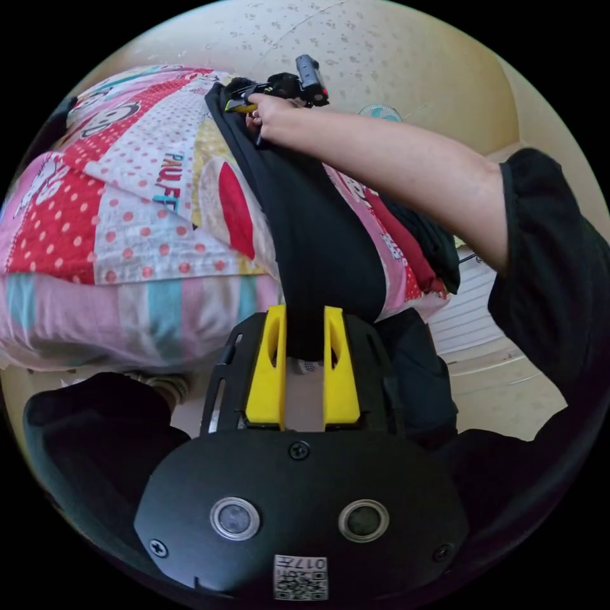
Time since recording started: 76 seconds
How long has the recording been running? 76 seconds
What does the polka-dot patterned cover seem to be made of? It seems to be made of soft fabric.
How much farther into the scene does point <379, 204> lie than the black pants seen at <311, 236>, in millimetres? 212 millimeters
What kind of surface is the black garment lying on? A bed with patterned bedding
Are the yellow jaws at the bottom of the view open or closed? Open
